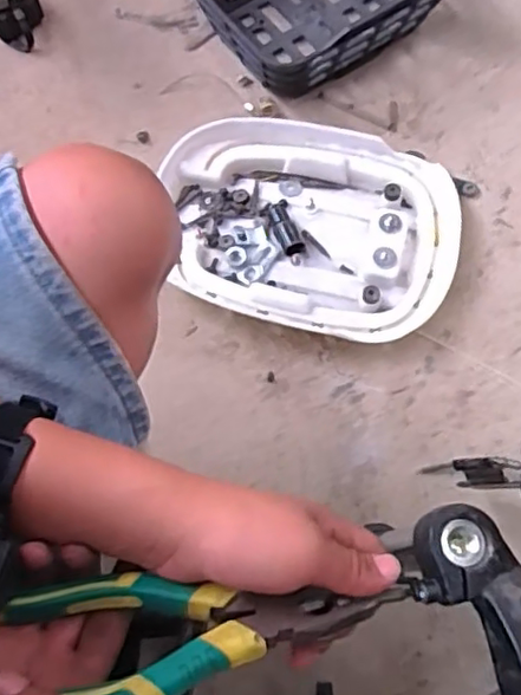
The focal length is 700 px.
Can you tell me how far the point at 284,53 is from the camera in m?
1.01

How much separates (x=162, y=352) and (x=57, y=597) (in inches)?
19.03

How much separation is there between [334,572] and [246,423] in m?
0.44

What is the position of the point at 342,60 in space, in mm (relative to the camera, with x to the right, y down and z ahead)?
(109, -388, 944)

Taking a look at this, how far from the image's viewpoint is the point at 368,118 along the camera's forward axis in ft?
3.18

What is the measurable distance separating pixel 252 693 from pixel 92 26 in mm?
924

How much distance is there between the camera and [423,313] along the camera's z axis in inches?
32.39

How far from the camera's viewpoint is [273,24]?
1033 millimetres

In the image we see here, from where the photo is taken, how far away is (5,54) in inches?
39.68

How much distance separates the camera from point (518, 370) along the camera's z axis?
0.82 metres

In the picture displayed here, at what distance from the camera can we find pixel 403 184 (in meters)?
0.90

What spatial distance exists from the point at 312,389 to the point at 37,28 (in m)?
0.69

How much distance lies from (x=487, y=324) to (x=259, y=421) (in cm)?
29.3

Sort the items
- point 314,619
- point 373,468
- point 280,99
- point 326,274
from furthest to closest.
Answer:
point 280,99
point 326,274
point 373,468
point 314,619

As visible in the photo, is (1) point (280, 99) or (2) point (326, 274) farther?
(1) point (280, 99)

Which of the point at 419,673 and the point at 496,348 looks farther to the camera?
the point at 496,348

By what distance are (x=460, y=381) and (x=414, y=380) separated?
0.167ft

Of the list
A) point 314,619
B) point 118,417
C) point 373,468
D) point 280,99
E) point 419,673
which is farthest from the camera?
point 280,99

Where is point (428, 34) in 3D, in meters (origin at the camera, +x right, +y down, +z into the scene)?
(0.242, -0.454, 1.020)

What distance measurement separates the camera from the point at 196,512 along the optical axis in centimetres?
34.9

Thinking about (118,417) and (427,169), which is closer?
(118,417)

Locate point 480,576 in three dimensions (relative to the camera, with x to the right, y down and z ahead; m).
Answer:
(0.112, 0.117, 0.375)

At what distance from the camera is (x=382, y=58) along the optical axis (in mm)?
1006
